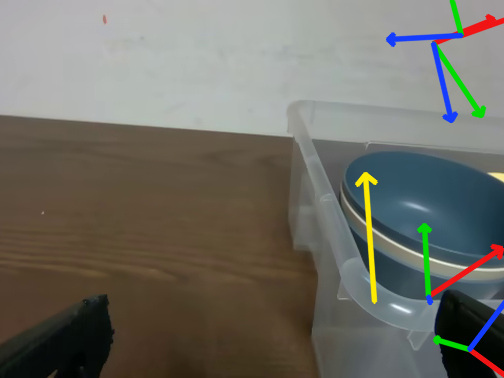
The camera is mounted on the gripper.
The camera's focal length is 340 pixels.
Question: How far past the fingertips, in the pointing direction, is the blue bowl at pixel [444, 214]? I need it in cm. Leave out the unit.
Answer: 23.2

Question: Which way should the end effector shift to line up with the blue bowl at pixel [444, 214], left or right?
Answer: right

